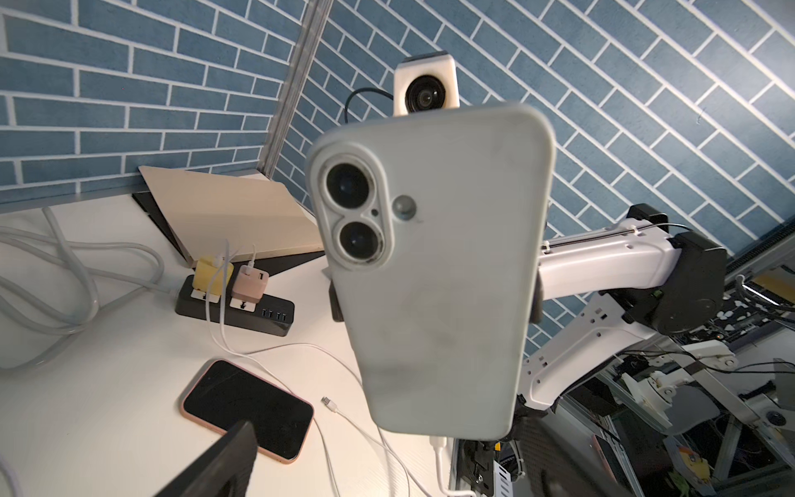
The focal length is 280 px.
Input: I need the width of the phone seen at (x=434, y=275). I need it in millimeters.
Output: 76
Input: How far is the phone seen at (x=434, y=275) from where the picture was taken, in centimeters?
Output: 10
